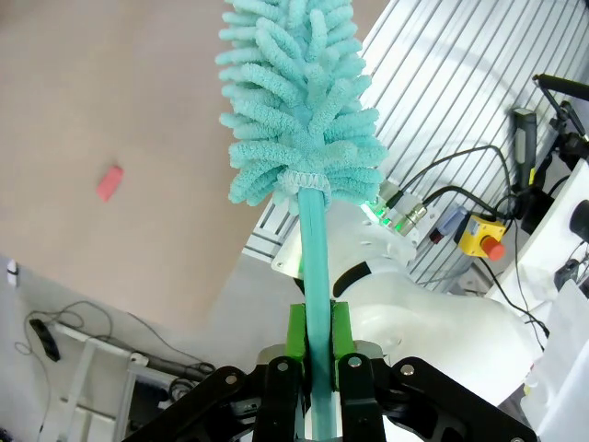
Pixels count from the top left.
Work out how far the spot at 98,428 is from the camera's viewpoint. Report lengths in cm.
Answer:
197.5 centimetres
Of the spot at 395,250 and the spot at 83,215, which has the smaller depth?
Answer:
the spot at 83,215
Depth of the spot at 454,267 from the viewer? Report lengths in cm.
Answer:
67.4 centimetres
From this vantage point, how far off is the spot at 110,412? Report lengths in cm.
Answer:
190.5 centimetres
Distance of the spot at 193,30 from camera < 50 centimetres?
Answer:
yep
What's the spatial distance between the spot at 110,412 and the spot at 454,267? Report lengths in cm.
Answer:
246.0 centimetres
